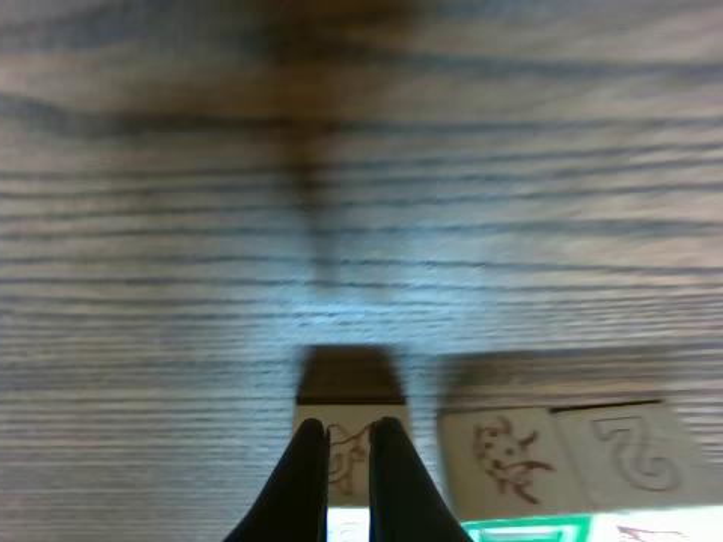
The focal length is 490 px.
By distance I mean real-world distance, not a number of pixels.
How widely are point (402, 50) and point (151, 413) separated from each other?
11.0cm

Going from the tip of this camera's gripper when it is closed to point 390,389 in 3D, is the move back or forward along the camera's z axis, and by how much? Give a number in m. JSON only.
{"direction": "forward", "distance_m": 0.031}

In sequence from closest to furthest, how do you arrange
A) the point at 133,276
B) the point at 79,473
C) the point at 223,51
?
the point at 223,51
the point at 133,276
the point at 79,473

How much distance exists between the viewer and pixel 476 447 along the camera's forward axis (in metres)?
0.12

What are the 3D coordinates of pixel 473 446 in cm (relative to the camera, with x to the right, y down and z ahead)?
(2.7, 4.3, 12.1)

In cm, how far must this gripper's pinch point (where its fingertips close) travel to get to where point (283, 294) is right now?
3.5

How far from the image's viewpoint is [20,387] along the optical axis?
0.12 metres

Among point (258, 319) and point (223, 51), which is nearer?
point (223, 51)

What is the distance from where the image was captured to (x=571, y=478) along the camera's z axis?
11.3 centimetres

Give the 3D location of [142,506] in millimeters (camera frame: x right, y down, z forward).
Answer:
(-71, 76, 154)

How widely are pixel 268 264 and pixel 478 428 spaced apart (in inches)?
2.68

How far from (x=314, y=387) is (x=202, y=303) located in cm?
3.6

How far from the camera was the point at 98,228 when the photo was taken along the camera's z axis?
0.328ft

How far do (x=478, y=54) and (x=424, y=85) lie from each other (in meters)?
0.01

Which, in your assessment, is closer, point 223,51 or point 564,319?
point 223,51

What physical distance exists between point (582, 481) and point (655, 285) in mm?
47

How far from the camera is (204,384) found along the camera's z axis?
12.5 centimetres

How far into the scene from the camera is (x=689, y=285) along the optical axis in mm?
110

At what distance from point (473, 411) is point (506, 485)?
22 mm

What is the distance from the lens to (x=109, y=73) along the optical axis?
0.08m

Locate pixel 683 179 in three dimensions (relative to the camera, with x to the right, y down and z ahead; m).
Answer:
(0.062, -0.018, 0.097)

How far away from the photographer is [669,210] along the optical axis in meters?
0.10

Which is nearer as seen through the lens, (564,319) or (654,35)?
(654,35)

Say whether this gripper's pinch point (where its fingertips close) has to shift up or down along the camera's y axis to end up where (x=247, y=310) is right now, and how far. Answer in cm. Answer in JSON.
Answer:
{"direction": "up", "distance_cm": 2.5}

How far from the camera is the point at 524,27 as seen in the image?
82 mm

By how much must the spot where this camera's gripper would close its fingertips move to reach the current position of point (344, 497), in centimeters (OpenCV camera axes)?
(0.1, 1.5, 1.1)

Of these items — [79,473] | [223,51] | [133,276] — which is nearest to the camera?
[223,51]
